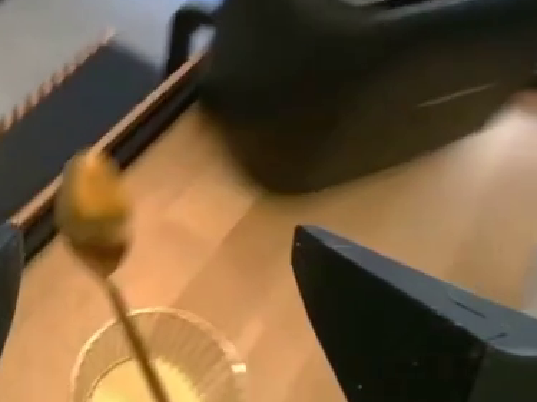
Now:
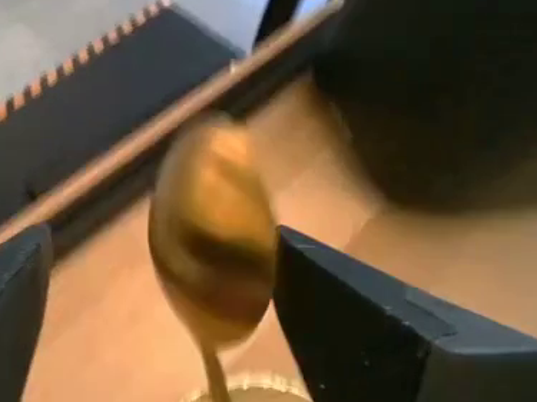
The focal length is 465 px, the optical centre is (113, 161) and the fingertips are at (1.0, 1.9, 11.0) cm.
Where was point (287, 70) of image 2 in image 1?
[177, 103]
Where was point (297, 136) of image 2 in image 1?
[195, 150]
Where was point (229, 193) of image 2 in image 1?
[96, 191]
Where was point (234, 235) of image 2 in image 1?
[102, 215]
